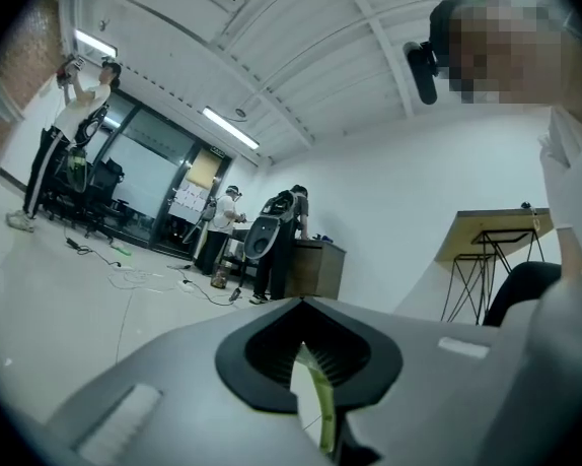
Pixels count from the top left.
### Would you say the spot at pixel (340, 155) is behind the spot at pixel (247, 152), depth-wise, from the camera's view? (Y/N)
N

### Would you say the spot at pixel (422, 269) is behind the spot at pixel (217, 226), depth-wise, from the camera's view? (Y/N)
N

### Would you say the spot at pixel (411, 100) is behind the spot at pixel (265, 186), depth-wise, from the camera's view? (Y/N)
N

